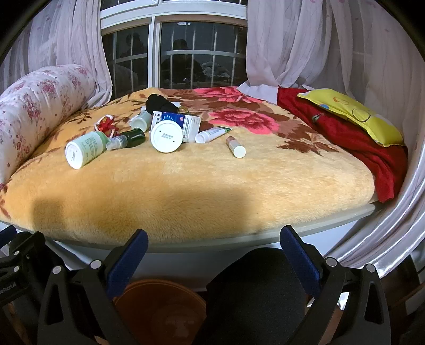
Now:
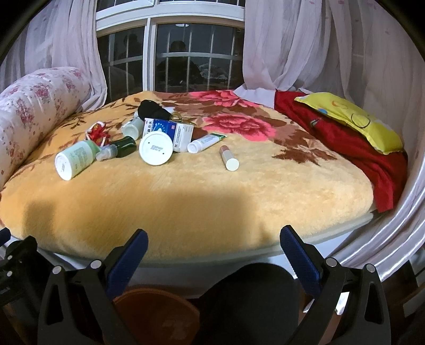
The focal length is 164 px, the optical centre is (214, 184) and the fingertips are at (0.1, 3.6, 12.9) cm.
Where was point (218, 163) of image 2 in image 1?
[225, 151]
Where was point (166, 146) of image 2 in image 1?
[176, 134]
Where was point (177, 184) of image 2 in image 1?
[187, 169]
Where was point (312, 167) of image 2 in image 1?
[315, 156]
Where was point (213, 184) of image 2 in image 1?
[222, 169]
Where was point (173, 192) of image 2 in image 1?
[184, 176]
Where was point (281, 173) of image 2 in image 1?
[285, 160]
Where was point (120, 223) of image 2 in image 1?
[132, 205]
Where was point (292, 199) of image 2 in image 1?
[297, 183]
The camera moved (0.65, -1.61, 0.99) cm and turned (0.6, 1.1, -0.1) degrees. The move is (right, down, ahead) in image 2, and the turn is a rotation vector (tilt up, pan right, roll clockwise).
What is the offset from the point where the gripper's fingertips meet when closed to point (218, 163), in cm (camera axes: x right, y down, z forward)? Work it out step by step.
In image 1: (225, 151)
Lens distortion: small
Corrected for the turn = (225, 151) rotated by (-0.6, -1.1, 0.1) degrees = (222, 153)
Shift in y = 153 - 163 = -10 px
Pixels from centre = 153 - 184 = -31 px
Depth = (focal length · move down - pixels from centre · move ahead) / shift = (164 · (-1.61) - (-31) · 0.99) / (-10) = (-264.04 - (-30.69)) / (-10) = -233.35 / (-10) = 23.3 cm
Right of the camera = (x - centre x) · depth / focal length = (218 - 214) · 23.3 / 164 = 0.6 cm
Down from the camera = (y - centre y) · depth / focal length = (163 - 184) · 23.3 / 164 = -3.0 cm
From the fingertips = (right, down, depth) - fingertips = (0.6, -3.0, 23.3) - (0.1, 3.6, 12.9) = (0.5, -6.6, 10.4) cm
Between the fingers? no
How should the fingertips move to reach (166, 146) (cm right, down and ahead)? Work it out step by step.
In image 1: (176, 134)
Lens distortion: small
Corrected for the turn = (176, 134) rotated by (-0.6, -1.1, 0.1) degrees = (173, 136)
Shift in y = 136 - 146 = -10 px
Pixels from centre = 136 - 184 = -48 px
Depth = (focal length · move down - pixels from centre · move ahead) / shift = (164 · (-1.61) - (-48) · 0.99) / (-10) = (-264.04 - (-47.52)) / (-10) = -216.52 / (-10) = 21.7 cm
Right of the camera ≈ -6.7 cm
Down from the camera ≈ -5.3 cm
From the fingertips = (right, down, depth) - fingertips = (-6.7, -5.3, 21.7) - (0.1, 3.6, 12.9) = (-6.8, -8.9, 8.8) cm
Between the fingers? no
